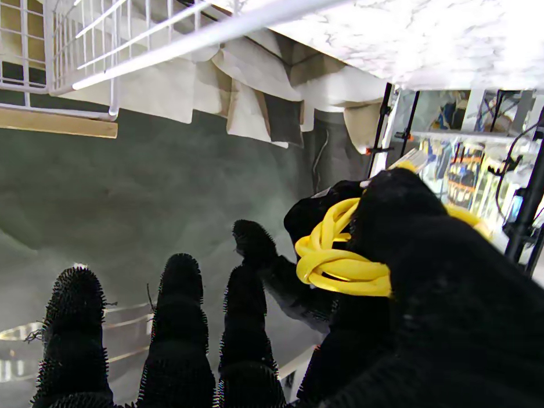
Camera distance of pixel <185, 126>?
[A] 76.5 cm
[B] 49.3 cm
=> A
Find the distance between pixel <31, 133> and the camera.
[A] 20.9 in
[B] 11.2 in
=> A
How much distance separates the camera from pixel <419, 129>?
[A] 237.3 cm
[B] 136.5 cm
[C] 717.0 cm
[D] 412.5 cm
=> A
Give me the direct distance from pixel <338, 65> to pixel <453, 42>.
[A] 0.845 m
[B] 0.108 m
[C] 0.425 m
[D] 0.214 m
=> A
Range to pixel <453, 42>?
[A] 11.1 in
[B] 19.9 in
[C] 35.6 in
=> B
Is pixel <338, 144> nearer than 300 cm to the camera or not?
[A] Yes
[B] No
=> A
